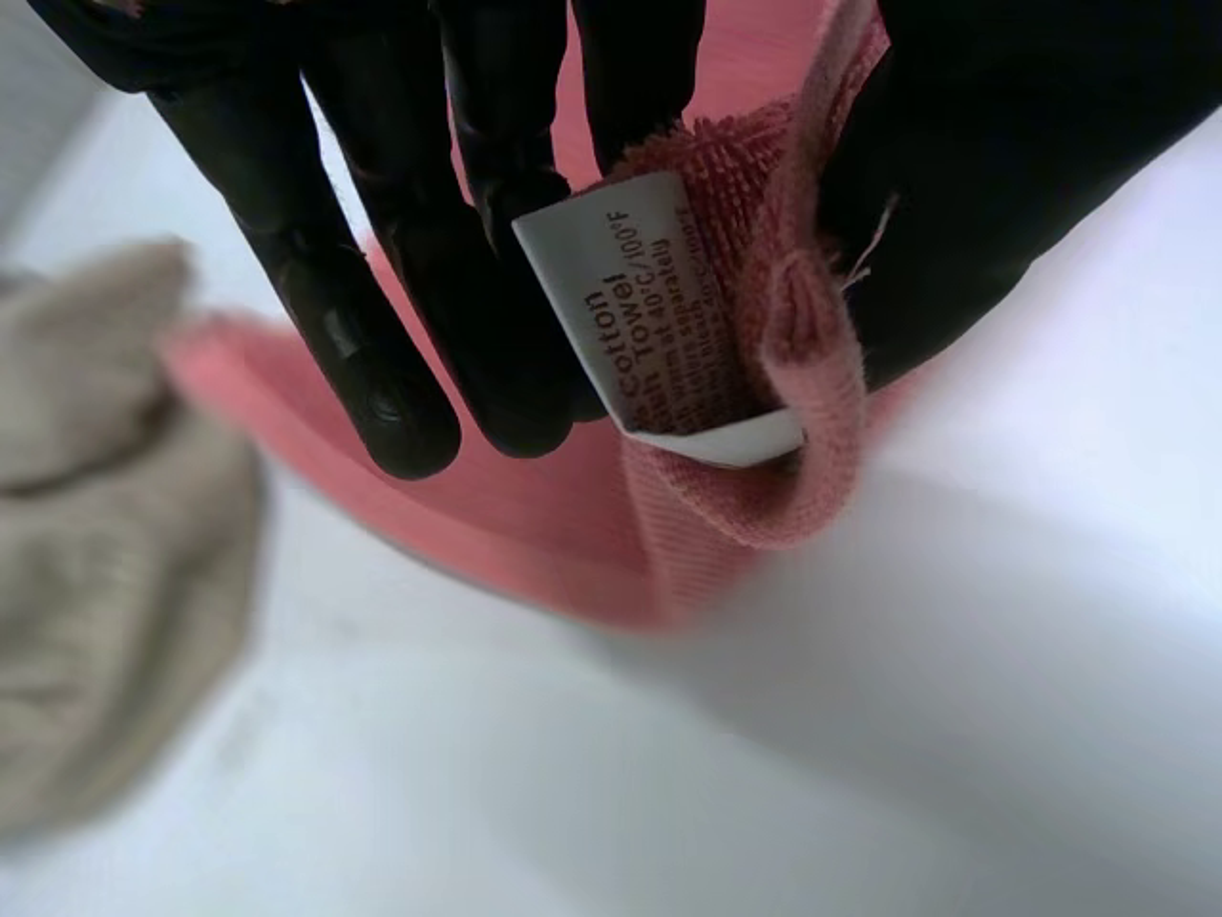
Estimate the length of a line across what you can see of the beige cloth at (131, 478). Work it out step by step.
Actual size ~ 19.1 cm
Edge pixels: (131, 245), (131, 782)
Apparent size = 782 - 245 = 537 px
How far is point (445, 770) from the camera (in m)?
0.21
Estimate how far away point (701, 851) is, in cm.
17.7
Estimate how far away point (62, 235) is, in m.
0.55
